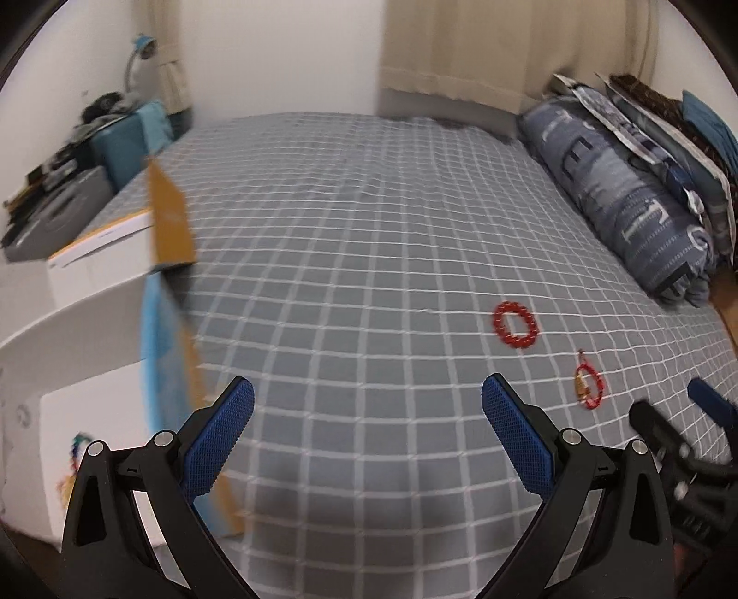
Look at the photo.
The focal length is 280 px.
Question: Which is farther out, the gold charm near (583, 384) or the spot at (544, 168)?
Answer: spot at (544, 168)

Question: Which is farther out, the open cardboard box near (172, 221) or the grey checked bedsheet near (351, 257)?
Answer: grey checked bedsheet

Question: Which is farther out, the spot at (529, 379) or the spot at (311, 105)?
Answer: spot at (311, 105)

